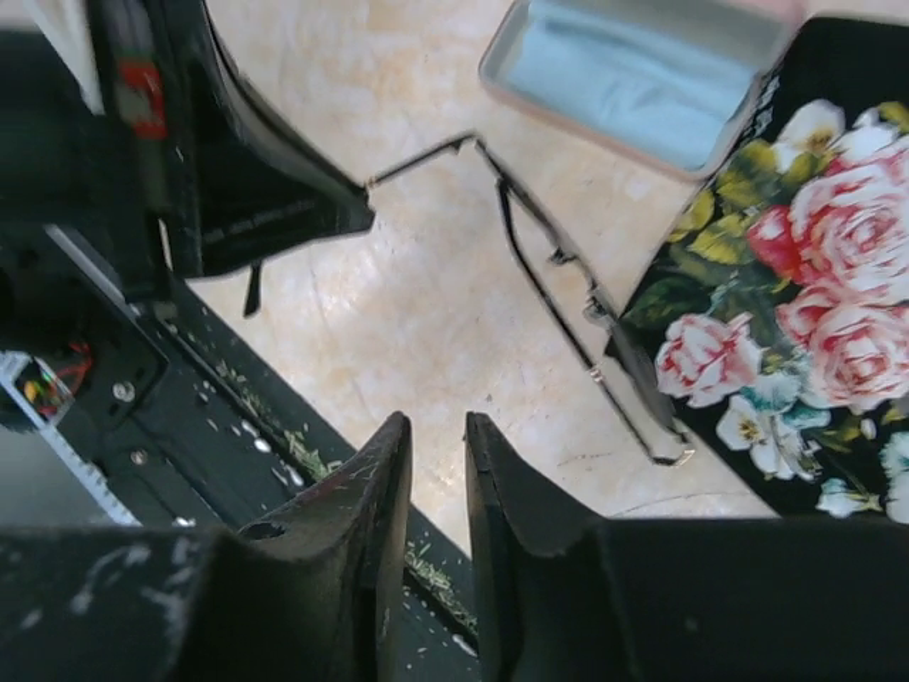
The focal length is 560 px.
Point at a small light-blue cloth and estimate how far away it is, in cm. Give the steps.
Pixel: (648, 88)
Endpoints: (522, 41), (727, 121)
Apparent span = sqrt((727 - 522)**2 + (121 - 41)**2) = 220 px
True span ~ 13.9 cm
Depth = focal length * true span / apparent span = 560 * 13.9 / 220 = 35.4 cm
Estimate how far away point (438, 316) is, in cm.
36.7
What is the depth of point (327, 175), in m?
0.221
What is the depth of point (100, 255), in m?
0.443
